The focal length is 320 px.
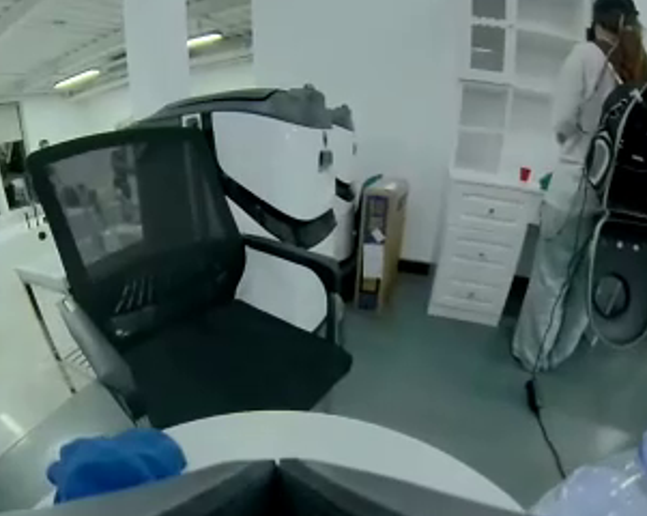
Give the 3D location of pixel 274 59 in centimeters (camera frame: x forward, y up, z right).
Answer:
(201.3, 134.0, -29.8)

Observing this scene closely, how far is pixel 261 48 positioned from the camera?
2009mm

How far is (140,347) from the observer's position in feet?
2.332

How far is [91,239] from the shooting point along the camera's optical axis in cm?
60.0

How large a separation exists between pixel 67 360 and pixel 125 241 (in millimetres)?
1358

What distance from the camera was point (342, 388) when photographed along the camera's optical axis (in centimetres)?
122.5

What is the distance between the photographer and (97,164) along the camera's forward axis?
2.107ft

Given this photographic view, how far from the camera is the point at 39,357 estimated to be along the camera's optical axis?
1.444 m

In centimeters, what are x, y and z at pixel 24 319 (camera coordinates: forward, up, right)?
(184.8, -41.6, -229.8)

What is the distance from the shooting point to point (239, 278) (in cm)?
94.5

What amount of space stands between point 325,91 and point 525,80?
45.60 inches

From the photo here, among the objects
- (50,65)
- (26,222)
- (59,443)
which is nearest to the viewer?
(59,443)

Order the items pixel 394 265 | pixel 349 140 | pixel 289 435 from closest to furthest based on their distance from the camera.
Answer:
pixel 289 435 → pixel 349 140 → pixel 394 265

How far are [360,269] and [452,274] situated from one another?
47.8 cm

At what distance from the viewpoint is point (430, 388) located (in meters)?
1.239

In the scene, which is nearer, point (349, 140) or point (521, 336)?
point (521, 336)

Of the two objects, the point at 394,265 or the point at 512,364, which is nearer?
the point at 512,364

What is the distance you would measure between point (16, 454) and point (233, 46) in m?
4.850

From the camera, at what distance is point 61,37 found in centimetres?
287.7

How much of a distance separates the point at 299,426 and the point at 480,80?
1.876 m

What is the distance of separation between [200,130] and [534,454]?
1534mm

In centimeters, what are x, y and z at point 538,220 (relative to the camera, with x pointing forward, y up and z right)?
(142.1, 19.4, 101.1)

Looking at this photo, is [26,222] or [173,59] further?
[26,222]
